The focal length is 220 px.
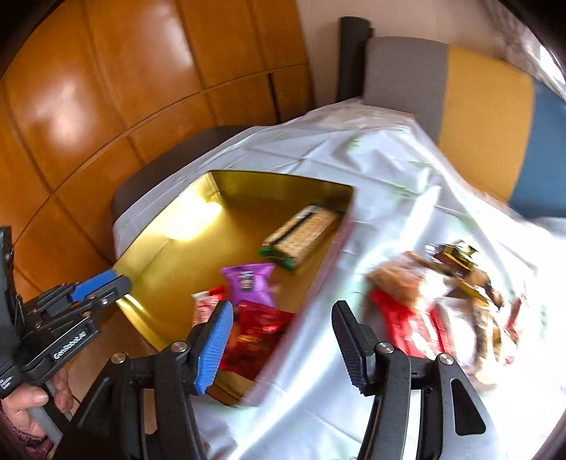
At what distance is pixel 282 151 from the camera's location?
45.9 centimetres

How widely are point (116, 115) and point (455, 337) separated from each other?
1052 millimetres

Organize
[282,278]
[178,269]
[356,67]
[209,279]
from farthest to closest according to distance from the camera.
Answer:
[356,67] → [178,269] → [209,279] → [282,278]

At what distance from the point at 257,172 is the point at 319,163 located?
13.9cm

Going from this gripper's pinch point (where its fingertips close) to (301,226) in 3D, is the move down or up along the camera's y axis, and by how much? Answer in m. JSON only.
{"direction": "up", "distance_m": 0.062}

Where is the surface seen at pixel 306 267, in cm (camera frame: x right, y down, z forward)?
(2.9, 2.4, 25.2)

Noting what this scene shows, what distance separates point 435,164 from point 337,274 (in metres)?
0.381

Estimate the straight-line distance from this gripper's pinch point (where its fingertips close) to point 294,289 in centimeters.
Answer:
11.0

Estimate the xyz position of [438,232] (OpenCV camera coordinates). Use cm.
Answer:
(22.2, -2.1, 24.8)

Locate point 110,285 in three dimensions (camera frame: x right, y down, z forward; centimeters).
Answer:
(-14.9, 3.4, 14.5)

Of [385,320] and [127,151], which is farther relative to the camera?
[127,151]

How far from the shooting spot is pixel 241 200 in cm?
36.8

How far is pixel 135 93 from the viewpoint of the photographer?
531 millimetres

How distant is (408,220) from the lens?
10.23 inches

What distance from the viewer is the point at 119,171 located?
2.118 ft

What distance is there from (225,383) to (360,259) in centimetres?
19.7

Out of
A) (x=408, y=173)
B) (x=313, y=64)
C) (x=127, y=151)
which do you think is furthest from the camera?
(x=313, y=64)

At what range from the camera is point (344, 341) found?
89mm

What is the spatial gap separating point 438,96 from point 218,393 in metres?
1.034

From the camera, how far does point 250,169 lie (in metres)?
0.440

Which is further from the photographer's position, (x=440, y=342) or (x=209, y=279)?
(x=209, y=279)

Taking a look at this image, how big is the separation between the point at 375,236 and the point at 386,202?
8.1cm

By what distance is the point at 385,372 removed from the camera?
0.062 meters

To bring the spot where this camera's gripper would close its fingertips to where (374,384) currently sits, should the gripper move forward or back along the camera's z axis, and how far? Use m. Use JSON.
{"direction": "back", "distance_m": 0.068}

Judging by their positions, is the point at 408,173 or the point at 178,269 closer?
the point at 178,269

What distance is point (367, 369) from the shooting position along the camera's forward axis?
6.6 centimetres

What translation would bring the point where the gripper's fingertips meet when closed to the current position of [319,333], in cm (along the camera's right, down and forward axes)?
(3.6, 4.7, 6.9)
